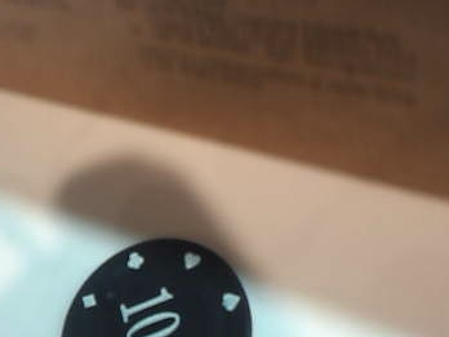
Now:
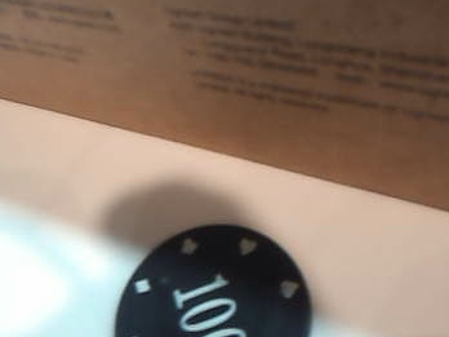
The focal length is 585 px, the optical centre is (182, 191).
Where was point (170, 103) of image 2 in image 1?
[121, 82]
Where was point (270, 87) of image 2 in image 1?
[209, 63]
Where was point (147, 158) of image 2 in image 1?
[100, 135]
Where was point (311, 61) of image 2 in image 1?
[243, 37]
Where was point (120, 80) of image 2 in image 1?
[73, 59]
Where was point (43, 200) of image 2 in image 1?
out of view
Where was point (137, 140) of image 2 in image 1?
[90, 118]
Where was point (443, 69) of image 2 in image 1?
[356, 43]
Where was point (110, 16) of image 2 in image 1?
out of view
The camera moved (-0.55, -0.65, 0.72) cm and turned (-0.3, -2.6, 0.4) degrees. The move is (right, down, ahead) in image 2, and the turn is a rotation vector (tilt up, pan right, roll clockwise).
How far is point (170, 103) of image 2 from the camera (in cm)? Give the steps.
Match in image 1: (121, 82)
Lens distortion: small
Corrected for the turn = (121, 82) rotated by (0.3, 2.6, -0.4) degrees = (147, 80)
Disparity in x = 147 - 170 = -23 px
Pixels from centre = 147 - 182 = -35 px
Depth = (focal length * move right - pixels from centre * move ahead) / disparity = (585 * (-0.55) - (-35) * 0.72) / (-23) = (-321.75 - (-25.2)) / (-23) = -296.55 / (-23) = 12.9 cm
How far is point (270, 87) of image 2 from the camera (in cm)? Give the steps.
Match in image 1: (209, 63)
Lens distortion: small
Corrected for the turn = (209, 63) rotated by (0.3, 2.6, -0.4) degrees = (235, 59)
Disparity in x = 235 - 270 = -35 px
Pixels from centre = 235 - 182 = 53 px
Depth = (focal length * move right - pixels from centre * move ahead) / disparity = (585 * (-0.55) - 53 * 0.72) / (-35) = (-321.75 - 38.16) / (-35) = -359.91 / (-35) = 10.3 cm
